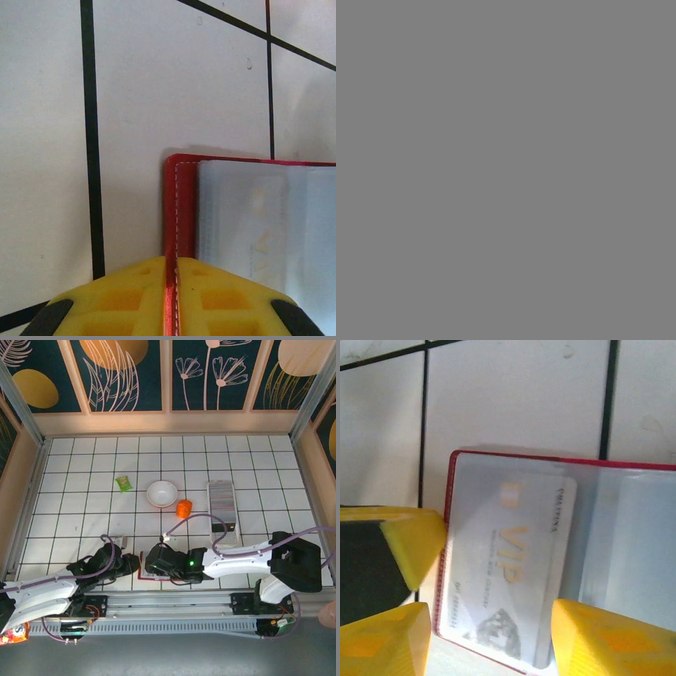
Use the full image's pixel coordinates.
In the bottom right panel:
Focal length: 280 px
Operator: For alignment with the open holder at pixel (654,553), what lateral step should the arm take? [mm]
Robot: 61 mm right
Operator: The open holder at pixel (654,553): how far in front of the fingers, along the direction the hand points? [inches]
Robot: 0.7 in
